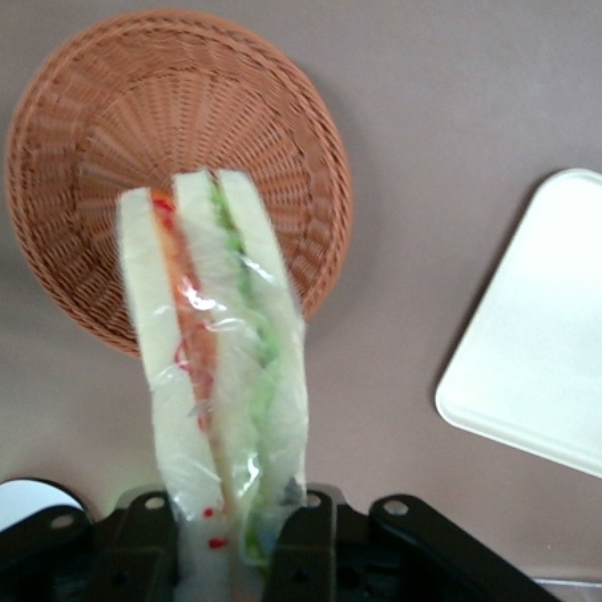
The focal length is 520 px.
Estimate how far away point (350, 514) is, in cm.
11.8
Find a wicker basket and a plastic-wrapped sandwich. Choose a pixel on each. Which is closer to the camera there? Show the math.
Wicker basket: at (153, 96), depth: about 44.0 cm
Plastic-wrapped sandwich: at (209, 295), depth: about 12.1 cm
Depths: 12.1 < 44.0
Answer: plastic-wrapped sandwich
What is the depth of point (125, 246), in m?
0.127
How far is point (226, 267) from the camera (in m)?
0.124
